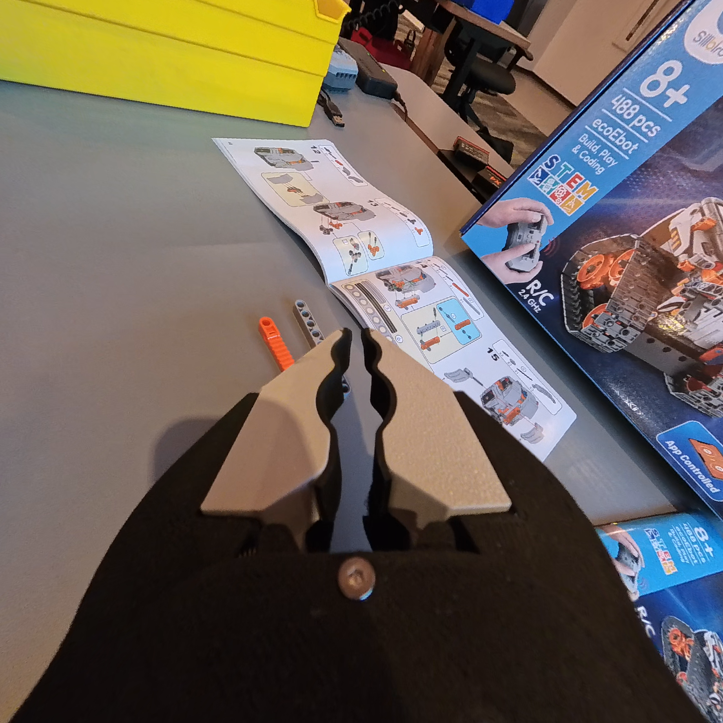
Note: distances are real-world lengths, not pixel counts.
* **line length point x=643, y=2 to point x=33, y=383:** 323.2 inches
* **sensor-to-point x=643, y=2 distance:** 182.1 inches
* **distance from camera to point x=658, y=10:** 178.9 inches
